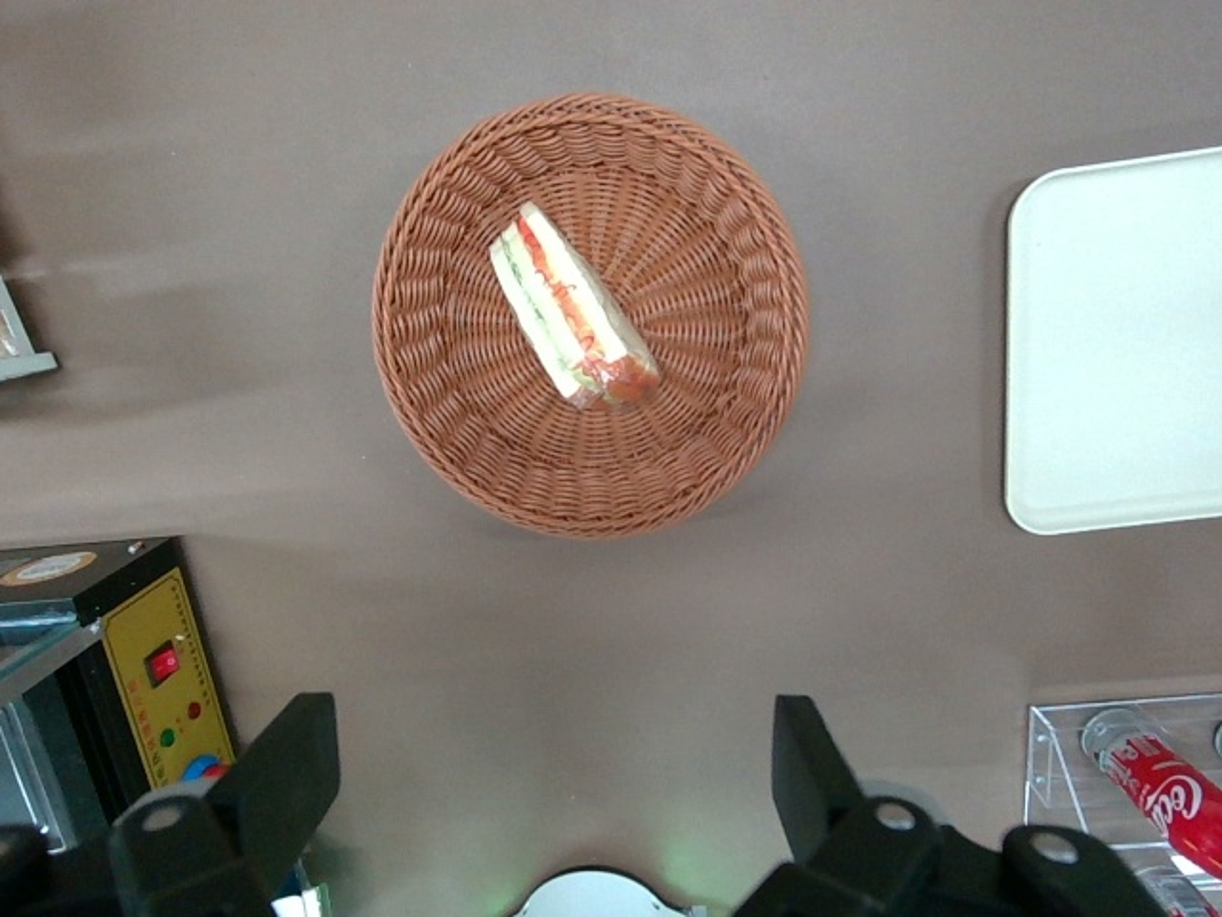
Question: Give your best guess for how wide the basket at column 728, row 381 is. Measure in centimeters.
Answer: For the basket at column 728, row 381, the width is 28.7 centimeters.

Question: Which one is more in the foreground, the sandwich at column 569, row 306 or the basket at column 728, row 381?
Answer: Of the two, the sandwich at column 569, row 306 and the basket at column 728, row 381, the one nearest the camera is the sandwich.

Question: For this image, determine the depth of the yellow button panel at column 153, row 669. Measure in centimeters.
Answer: Seen from the camera, the yellow button panel at column 153, row 669 lies at a depth of 56.4 centimeters.

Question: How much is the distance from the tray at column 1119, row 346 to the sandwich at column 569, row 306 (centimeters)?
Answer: The tray at column 1119, row 346 and the sandwich at column 569, row 306 sit about 40.3 centimeters from each other.

